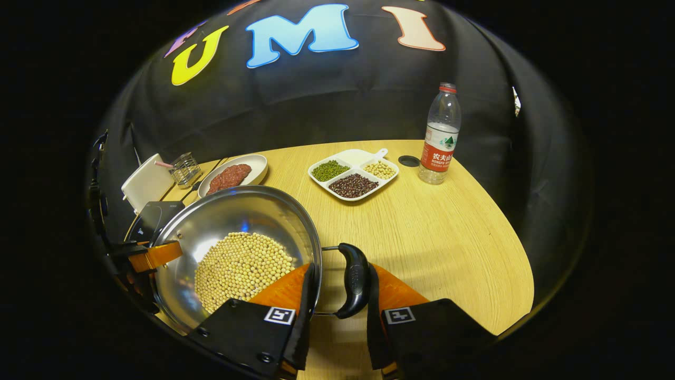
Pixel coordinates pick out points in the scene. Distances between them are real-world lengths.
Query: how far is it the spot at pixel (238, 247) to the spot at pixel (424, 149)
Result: Best guess: 37.8 cm.
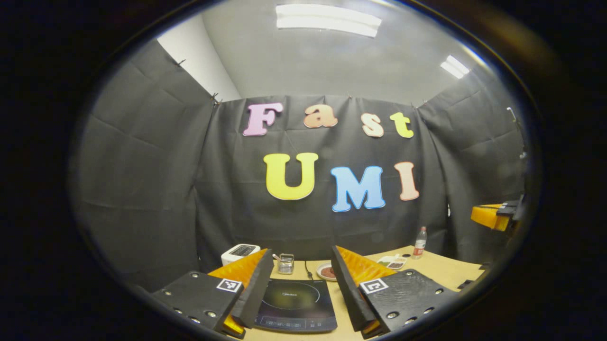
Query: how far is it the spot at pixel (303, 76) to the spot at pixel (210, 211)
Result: Best guess: 247.3 cm.
